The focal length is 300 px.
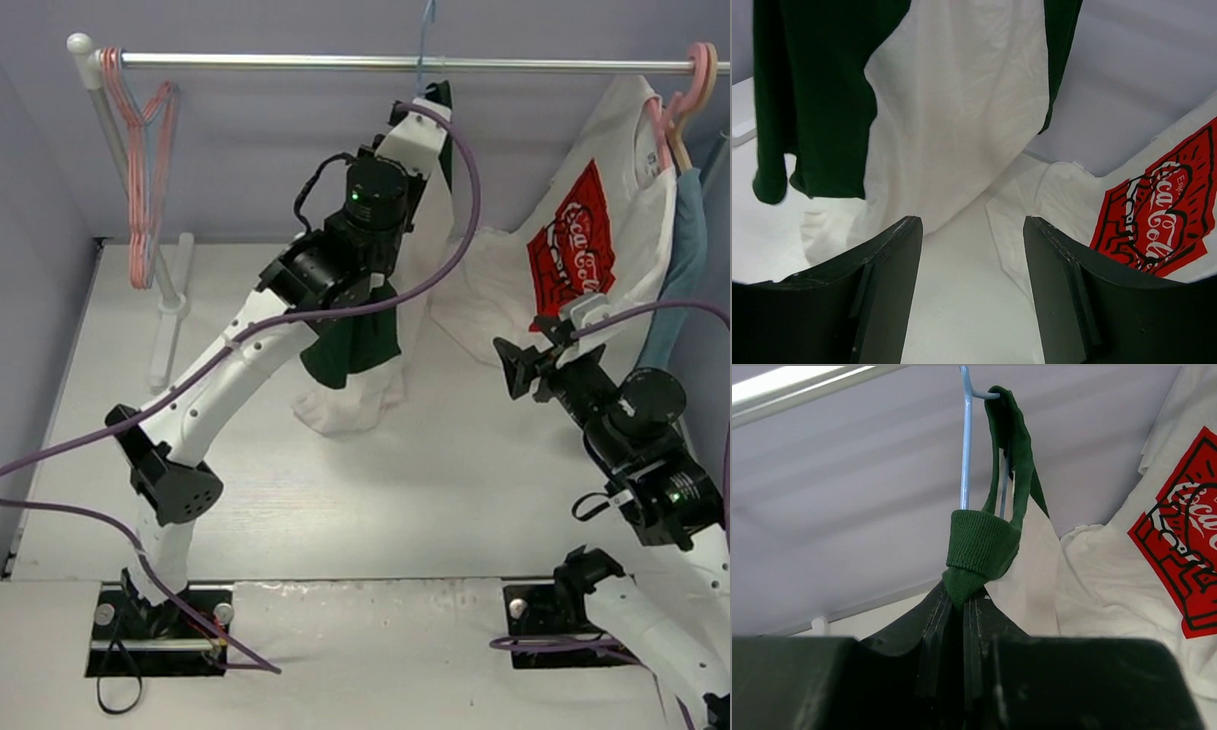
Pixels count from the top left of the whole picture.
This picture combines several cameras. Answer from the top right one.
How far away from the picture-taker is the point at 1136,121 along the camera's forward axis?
0.595 metres

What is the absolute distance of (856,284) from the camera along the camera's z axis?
0.236 feet

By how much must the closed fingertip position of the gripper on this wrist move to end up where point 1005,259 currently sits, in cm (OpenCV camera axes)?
(5.9, 11.6, 37.6)

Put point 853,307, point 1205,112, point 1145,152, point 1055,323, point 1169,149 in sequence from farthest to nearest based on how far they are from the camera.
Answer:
point 1145,152
point 1169,149
point 1205,112
point 1055,323
point 853,307

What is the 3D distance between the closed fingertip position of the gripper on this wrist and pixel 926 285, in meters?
0.366

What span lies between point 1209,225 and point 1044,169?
1.258 ft

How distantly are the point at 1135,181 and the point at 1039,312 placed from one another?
542 mm

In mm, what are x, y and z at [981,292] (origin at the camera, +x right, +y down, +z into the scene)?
(16, 181, 484)

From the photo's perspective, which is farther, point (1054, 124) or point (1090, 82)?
point (1054, 124)

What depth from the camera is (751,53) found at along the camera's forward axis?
30.12 inches

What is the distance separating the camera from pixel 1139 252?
1.542 ft

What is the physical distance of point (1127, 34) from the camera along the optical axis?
51.0 centimetres

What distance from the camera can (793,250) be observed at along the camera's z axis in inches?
18.85

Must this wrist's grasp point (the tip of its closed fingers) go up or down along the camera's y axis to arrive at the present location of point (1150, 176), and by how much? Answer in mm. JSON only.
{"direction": "up", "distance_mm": 29}

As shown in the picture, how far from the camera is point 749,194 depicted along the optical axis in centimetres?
53.3

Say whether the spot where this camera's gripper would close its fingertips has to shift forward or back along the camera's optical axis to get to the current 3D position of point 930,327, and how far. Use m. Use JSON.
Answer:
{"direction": "forward", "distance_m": 0.288}

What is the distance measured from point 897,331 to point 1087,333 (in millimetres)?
70

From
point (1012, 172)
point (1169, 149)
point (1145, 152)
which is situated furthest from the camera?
point (1012, 172)

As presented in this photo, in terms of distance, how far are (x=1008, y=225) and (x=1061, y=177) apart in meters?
0.194

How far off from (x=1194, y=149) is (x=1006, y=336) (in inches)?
15.85

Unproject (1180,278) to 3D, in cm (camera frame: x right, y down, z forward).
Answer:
(23.3, 10.9, 33.0)

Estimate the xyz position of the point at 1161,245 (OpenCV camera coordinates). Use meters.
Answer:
(0.264, 0.091, 0.412)

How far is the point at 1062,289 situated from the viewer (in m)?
0.084

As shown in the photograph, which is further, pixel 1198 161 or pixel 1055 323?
pixel 1198 161

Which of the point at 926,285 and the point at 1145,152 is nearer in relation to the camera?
the point at 926,285

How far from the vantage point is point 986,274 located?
50.6 cm

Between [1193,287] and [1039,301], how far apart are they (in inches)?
3.29
